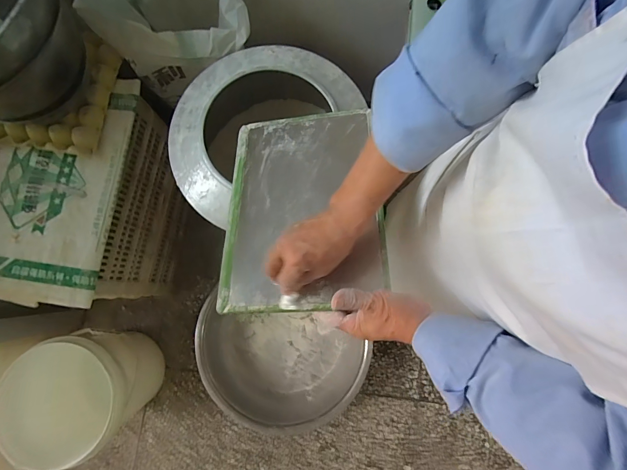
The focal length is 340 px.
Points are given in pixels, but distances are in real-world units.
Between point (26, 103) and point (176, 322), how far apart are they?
84.6 centimetres

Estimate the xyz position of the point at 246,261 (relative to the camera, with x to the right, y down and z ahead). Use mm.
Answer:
(-94, 37, 475)

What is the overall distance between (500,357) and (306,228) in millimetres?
230

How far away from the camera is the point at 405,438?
1.187m

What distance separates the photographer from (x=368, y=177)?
0.356 metres

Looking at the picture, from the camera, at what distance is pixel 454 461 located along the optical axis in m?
1.179

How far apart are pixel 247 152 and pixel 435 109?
33.6 cm

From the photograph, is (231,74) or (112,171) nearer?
(231,74)

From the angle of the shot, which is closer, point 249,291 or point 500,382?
point 500,382

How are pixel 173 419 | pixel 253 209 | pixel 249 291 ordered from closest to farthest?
pixel 249 291 → pixel 253 209 → pixel 173 419

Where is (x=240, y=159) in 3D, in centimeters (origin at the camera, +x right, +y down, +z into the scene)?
(-12.3, -12.6, 56.1)

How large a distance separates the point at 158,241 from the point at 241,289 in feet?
2.198

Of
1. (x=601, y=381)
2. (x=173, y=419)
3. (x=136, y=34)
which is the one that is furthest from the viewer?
(x=173, y=419)

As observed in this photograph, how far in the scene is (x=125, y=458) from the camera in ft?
3.724

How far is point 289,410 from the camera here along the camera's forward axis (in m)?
1.096

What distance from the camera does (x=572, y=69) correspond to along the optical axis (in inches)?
8.26

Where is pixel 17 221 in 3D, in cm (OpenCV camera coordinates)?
(-61.4, -2.8, 69.0)

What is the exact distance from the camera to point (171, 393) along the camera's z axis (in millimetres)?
1138

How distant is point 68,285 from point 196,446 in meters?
0.764

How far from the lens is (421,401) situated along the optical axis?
121.3cm

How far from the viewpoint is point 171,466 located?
1131 millimetres

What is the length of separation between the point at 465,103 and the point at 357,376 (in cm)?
94.3

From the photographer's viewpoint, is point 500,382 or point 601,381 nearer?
point 601,381
